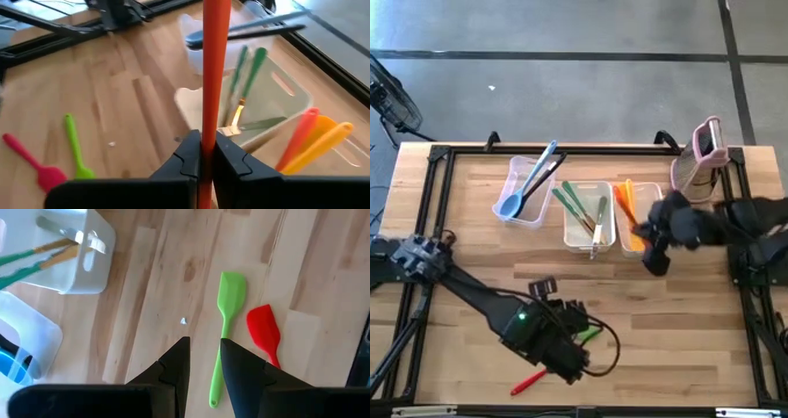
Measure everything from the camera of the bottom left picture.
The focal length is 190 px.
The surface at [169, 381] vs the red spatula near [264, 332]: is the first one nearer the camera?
Yes
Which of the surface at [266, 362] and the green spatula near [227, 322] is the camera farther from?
the green spatula near [227, 322]
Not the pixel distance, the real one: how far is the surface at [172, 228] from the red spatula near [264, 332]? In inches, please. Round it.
They're about 9 inches apart.
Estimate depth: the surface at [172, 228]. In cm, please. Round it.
The depth is 31 centimeters.
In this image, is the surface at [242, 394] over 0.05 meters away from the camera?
Yes
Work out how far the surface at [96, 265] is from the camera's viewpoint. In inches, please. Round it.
Its depth is about 11 inches.
